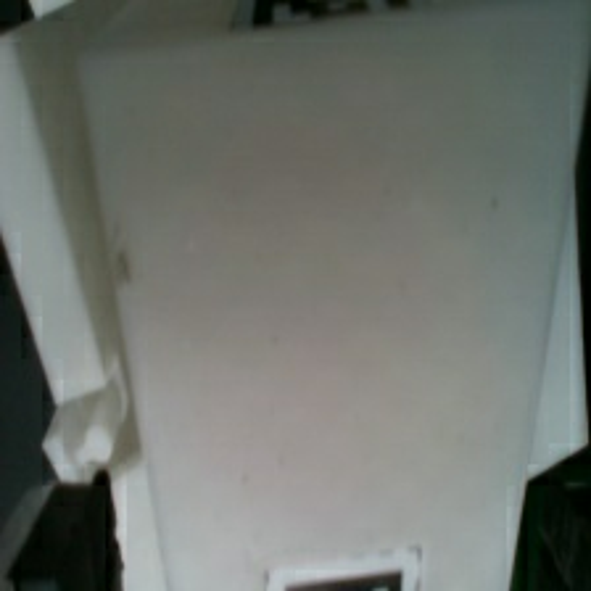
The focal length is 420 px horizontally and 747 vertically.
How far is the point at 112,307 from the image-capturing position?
94 millimetres

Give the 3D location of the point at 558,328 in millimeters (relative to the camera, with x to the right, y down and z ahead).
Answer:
(58, 5, 93)

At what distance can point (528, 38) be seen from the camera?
4.5 centimetres

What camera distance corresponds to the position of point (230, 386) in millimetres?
54

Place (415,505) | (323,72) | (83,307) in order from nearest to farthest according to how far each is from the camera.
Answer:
(323,72)
(415,505)
(83,307)

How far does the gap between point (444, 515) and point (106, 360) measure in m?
0.074

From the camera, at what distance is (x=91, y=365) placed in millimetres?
94

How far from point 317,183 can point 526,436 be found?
3.9 centimetres

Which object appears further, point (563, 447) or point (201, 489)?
point (563, 447)

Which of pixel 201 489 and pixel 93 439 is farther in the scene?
pixel 93 439

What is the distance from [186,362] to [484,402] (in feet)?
0.135

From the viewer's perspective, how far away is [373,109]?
1.78 inches

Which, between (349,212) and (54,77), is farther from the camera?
(54,77)

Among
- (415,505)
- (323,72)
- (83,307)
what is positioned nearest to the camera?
(323,72)

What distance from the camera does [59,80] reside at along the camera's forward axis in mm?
81

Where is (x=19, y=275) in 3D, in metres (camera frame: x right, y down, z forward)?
(-0.058, -0.002, 0.087)

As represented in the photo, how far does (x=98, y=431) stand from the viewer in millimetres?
98

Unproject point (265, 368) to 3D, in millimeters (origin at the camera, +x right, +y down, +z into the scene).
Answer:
(-4, 6, 54)

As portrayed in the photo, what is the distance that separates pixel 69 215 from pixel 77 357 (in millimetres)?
19

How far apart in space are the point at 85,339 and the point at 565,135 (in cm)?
9.1

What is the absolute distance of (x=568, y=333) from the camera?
94mm

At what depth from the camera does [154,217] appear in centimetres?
4.6
